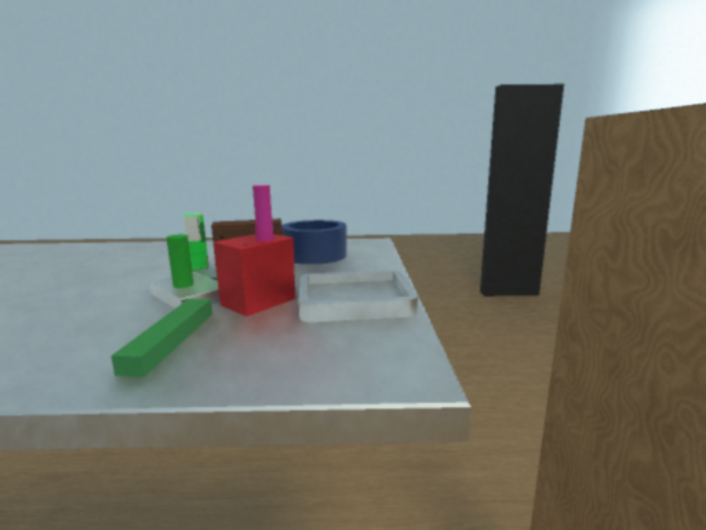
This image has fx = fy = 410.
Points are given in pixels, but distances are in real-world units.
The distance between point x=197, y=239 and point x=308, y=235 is 15.0 centimetres.
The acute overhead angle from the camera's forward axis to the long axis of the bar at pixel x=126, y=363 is 6 degrees.
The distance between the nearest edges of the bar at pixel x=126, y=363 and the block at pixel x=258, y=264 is 1.8 centimetres.
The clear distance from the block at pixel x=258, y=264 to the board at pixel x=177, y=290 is 0.8 centimetres.
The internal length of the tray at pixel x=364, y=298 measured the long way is 10.1 centimetres.
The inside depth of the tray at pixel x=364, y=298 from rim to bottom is 1.0 centimetres.
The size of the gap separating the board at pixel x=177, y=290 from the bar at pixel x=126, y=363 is 0.8 centimetres.
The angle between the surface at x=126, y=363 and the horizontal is 88 degrees.
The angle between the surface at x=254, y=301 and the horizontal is 90 degrees.
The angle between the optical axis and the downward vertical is 74 degrees.
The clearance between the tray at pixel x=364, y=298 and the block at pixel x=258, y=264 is 0.5 centimetres.
